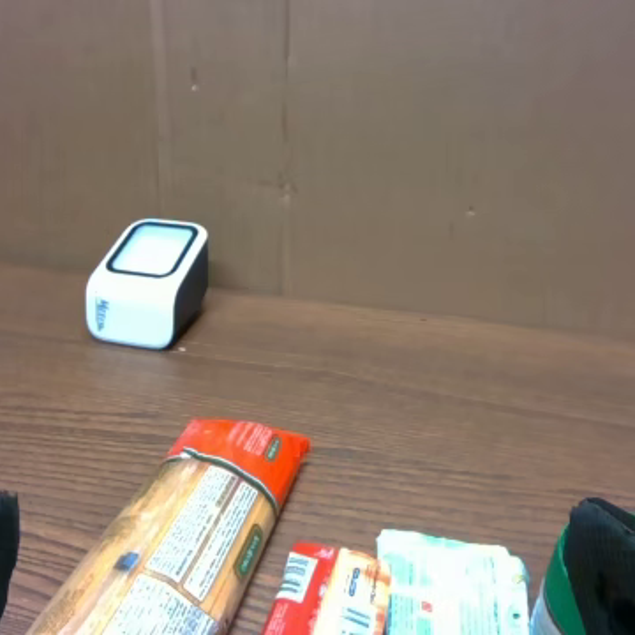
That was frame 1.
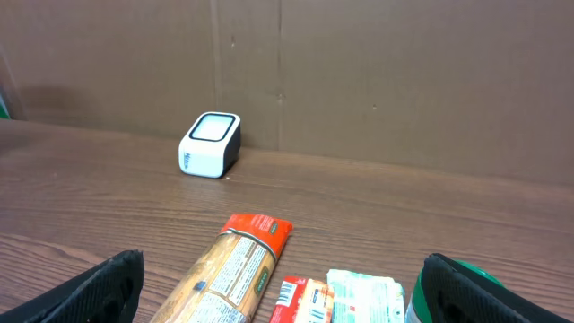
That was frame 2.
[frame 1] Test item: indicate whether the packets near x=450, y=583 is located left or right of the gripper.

right

